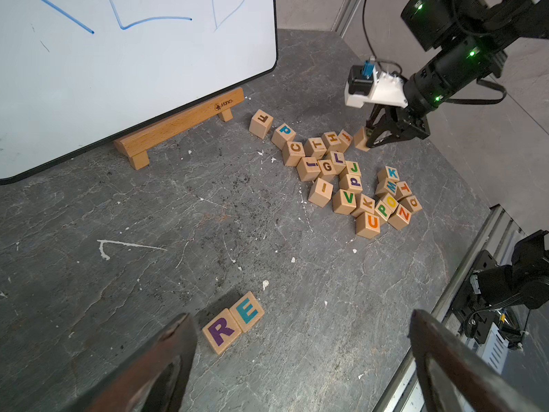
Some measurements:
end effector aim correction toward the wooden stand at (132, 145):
19.6 centimeters left and 1.8 centimeters up
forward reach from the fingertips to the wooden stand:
20.0 centimeters
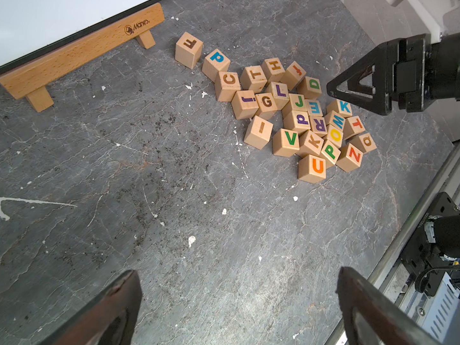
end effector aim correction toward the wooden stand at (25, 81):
20.2 centimeters left and 6.0 centimeters up
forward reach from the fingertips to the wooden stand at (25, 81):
15.1 centimeters
